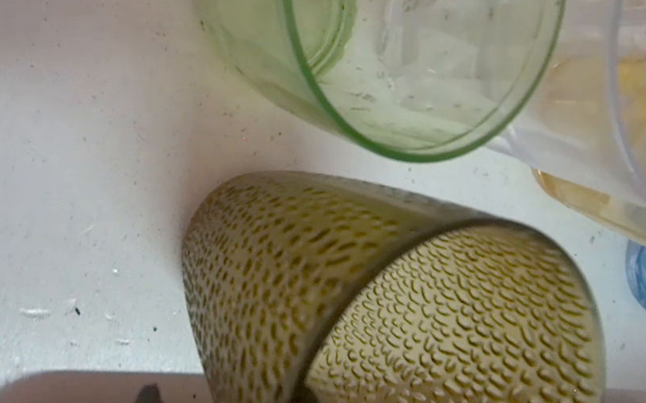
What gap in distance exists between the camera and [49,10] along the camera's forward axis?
0.138 meters

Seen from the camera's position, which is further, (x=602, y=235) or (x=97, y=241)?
(x=602, y=235)

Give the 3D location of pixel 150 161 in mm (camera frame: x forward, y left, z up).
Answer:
(165, 55, 12)

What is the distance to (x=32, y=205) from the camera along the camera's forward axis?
0.149 metres

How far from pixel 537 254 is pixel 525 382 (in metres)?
0.033

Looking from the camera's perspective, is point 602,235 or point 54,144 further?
point 602,235

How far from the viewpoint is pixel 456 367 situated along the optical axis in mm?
151

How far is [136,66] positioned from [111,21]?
0.048ft

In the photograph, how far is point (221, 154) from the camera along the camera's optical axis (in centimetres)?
17.7

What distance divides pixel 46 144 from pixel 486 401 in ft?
0.433

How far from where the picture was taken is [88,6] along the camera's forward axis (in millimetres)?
143

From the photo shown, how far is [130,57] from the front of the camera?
15.3 centimetres

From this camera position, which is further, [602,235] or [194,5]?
[602,235]

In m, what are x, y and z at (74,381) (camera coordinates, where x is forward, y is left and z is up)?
(0.169, 0.080, -0.053)

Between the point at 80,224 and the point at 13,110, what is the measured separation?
3.8 cm

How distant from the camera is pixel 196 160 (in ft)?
0.566

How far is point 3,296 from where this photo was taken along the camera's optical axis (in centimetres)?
15.1

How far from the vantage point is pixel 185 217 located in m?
0.176

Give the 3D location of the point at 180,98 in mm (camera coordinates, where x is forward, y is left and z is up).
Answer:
(165, 46, 31)

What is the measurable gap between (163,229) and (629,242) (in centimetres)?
23.6
